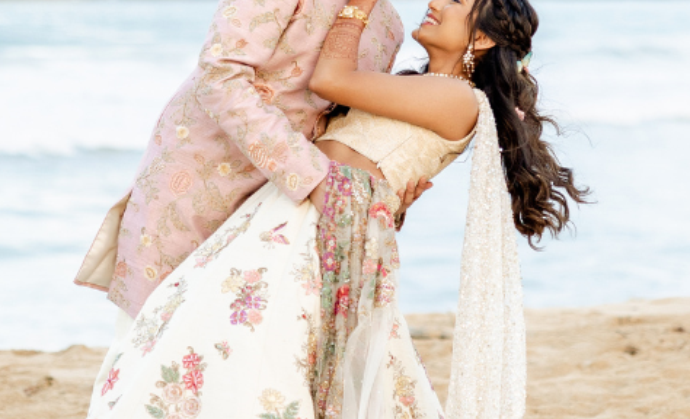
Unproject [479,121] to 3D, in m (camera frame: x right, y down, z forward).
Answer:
(0.32, -0.21, 3.04)

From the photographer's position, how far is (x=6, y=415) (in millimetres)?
5442

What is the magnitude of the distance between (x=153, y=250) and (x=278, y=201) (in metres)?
0.36

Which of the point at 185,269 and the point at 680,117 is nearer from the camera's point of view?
the point at 185,269

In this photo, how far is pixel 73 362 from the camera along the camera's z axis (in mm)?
6409

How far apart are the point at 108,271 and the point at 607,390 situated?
3297 mm

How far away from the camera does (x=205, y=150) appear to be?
9.88 feet

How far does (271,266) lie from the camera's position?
9.38 feet

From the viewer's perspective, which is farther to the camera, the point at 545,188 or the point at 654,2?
the point at 654,2

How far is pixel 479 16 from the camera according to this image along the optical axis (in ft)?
9.92

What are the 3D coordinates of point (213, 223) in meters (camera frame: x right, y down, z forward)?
(-0.32, 0.03, 3.07)

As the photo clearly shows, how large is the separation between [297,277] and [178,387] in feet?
1.17

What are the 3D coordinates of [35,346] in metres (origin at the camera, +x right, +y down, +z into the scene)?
(-1.79, 0.80, 7.39)

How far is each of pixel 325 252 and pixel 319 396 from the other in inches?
12.9

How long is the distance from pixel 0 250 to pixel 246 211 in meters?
7.44

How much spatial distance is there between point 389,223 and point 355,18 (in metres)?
0.48

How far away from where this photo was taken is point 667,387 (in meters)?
5.91

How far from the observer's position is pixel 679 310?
25.2 ft

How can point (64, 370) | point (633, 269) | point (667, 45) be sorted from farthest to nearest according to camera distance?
point (667, 45) > point (633, 269) > point (64, 370)

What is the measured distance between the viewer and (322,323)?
294cm

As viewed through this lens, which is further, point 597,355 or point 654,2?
point 654,2

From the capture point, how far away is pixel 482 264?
3.04 meters

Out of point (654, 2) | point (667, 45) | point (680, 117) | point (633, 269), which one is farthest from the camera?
point (654, 2)
